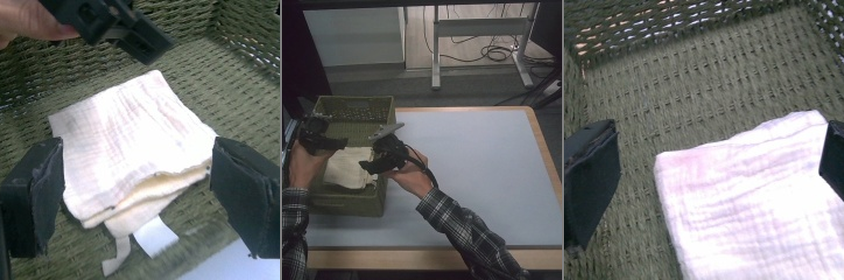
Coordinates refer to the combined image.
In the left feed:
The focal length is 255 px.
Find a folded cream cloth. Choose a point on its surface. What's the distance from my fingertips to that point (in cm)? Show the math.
Where the fingertips would meet: at (136, 154), depth ≈ 11.2 cm
Folded cream cloth: at (132, 145), depth ≈ 24.6 cm
Forward = object depth - fingertip depth = 24.6 - 11.2 = 13.4 cm
Right of the fingertips ≈ 0.7 cm
Down from the fingertips ≈ -0.1 cm
Straight-line distance = √(forward² + right² + down²) = √(13.4² + 0.7² + (-0.1)²) = 13.4 cm
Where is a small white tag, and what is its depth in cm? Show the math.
Position in the image: (155, 237)
Edges: (140, 246), (168, 227)
Size in pixels = √((168 - 140)² + (246 - 227)²) = 34 px
True size ≈ 2.9 cm
Depth = focal length × true size / size in pixels = 255 × 2.9 / 34 = 21.8 cm
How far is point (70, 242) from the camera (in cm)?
21.2
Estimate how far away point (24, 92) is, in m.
0.32
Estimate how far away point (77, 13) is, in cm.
13.5
